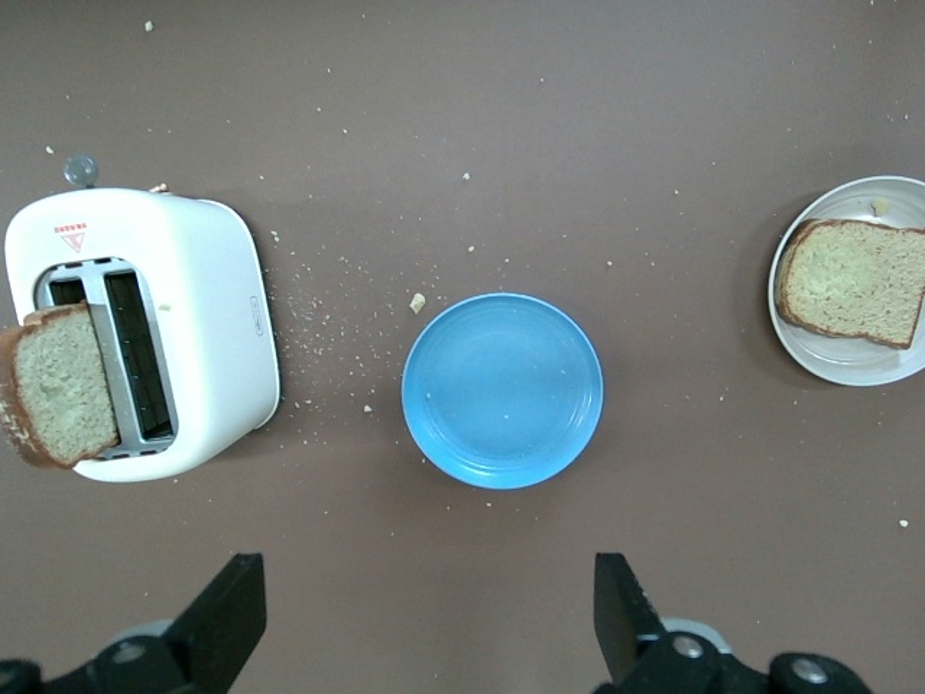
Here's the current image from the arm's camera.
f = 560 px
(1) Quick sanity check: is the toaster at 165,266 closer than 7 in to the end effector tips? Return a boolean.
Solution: False
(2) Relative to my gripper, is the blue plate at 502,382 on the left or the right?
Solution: Right
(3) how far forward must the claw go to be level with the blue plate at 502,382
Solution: 403 mm
